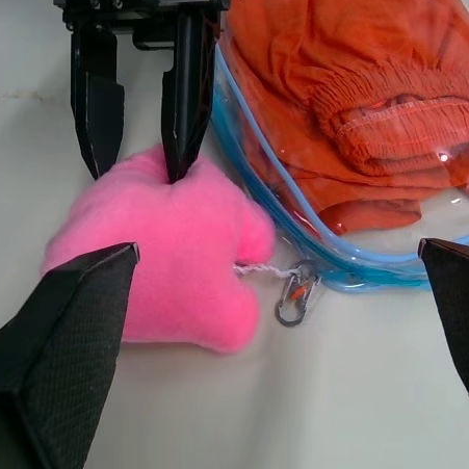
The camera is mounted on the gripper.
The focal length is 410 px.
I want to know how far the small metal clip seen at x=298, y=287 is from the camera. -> 21 cm
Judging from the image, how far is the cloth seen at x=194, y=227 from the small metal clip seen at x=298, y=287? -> 8 cm
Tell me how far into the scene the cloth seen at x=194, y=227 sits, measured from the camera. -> 16 cm
